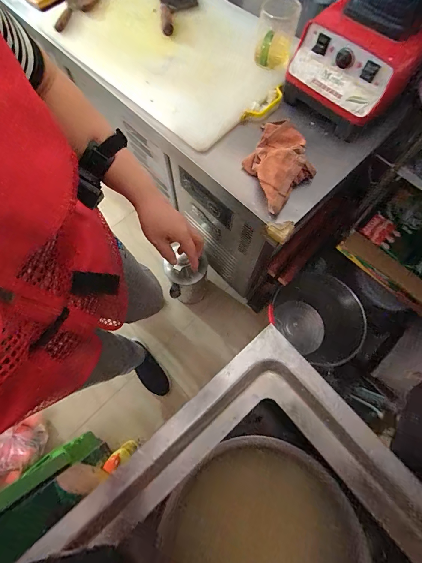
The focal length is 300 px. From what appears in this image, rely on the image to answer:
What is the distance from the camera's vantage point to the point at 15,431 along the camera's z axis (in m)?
1.045

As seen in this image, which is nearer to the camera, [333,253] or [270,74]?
[270,74]

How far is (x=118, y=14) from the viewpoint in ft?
2.119

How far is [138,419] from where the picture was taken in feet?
3.758

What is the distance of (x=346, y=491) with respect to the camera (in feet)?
1.583

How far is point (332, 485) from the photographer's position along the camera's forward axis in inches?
19.33

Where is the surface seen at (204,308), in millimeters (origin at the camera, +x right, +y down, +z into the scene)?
(-31, 102, 1261)

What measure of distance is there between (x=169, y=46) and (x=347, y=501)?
0.937 meters

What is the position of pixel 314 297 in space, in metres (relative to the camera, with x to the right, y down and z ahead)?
(0.378, 0.048, 1.122)

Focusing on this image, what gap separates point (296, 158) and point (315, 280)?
2.057 ft

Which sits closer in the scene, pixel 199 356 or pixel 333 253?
pixel 333 253

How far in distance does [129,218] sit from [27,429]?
83.2 cm

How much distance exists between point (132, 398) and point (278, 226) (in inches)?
35.70

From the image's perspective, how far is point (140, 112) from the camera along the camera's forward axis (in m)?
0.620

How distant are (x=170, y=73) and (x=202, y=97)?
9.5 cm

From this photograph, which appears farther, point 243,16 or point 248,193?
point 243,16

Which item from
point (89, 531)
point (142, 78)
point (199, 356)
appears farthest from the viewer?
point (199, 356)

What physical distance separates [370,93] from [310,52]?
13.9 cm

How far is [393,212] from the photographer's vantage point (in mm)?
793

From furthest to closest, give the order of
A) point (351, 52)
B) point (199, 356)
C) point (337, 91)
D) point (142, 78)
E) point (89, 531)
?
point (199, 356) → point (142, 78) → point (337, 91) → point (351, 52) → point (89, 531)

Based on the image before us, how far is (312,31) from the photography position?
49.4 centimetres

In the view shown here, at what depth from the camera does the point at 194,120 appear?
610mm

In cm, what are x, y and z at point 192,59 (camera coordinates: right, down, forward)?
(-4.5, -52.9, 64.2)
